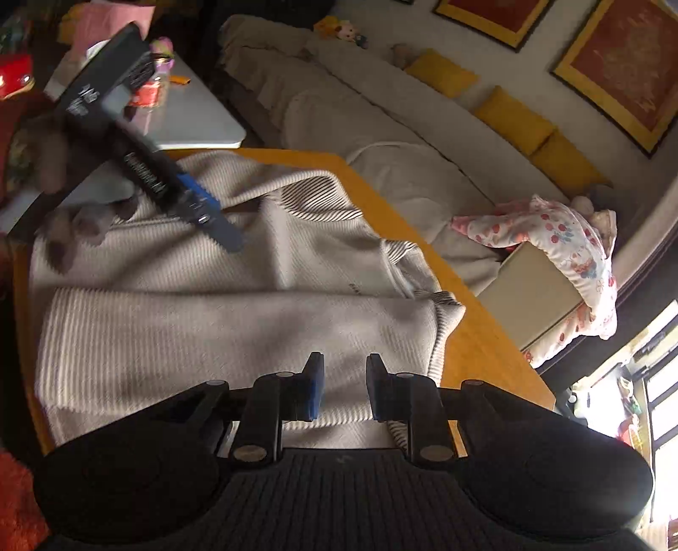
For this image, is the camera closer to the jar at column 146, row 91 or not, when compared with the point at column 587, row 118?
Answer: Yes.
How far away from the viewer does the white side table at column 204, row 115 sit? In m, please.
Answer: About 0.696 meters.
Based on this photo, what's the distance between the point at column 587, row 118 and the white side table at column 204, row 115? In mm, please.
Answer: About 1683 millimeters.
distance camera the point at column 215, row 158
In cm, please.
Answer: About 31.6 centimeters.
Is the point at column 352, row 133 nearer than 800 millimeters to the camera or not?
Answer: No.
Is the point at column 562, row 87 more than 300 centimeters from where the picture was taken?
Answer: No.
